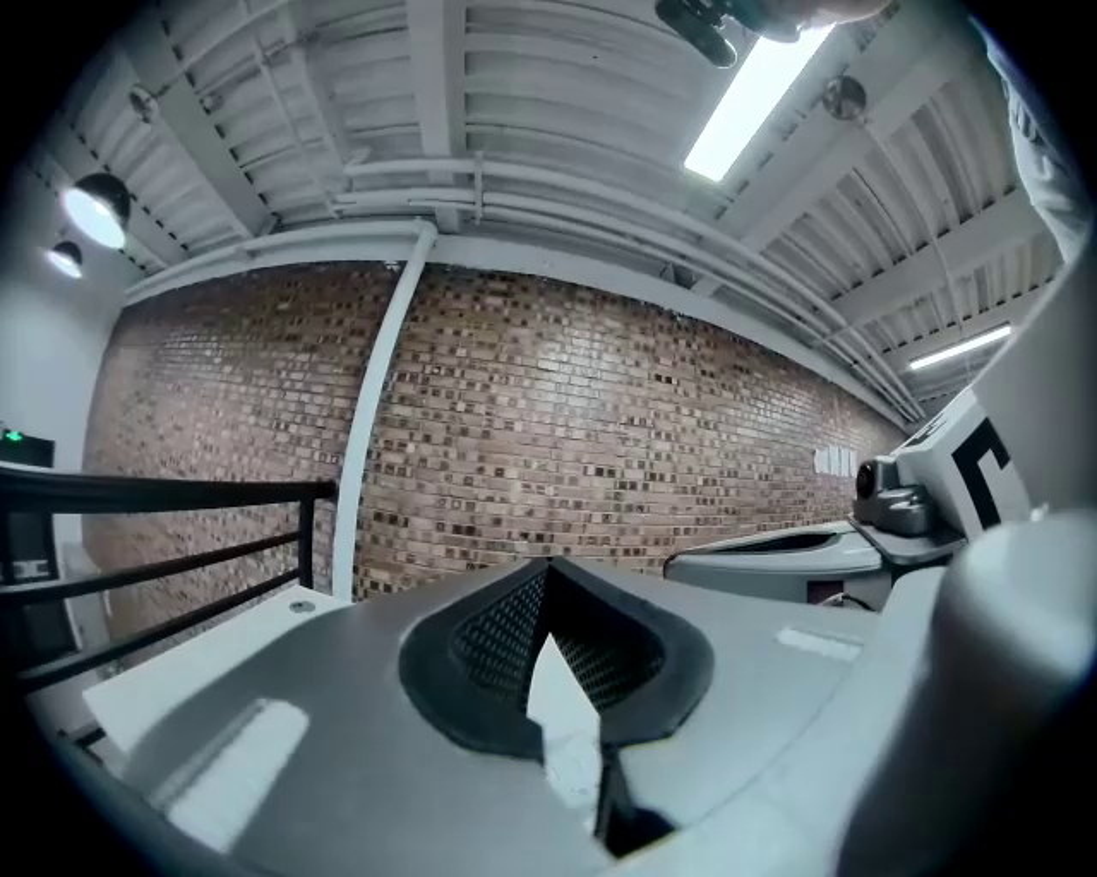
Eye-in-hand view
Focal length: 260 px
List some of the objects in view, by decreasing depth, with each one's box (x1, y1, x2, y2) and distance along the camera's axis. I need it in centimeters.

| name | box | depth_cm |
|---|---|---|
| white pipe | [127, 219, 905, 427] | 128.2 |
| white pipe | [423, 200, 800, 327] | 122.7 |
| white pipe | [331, 221, 439, 600] | 97.9 |

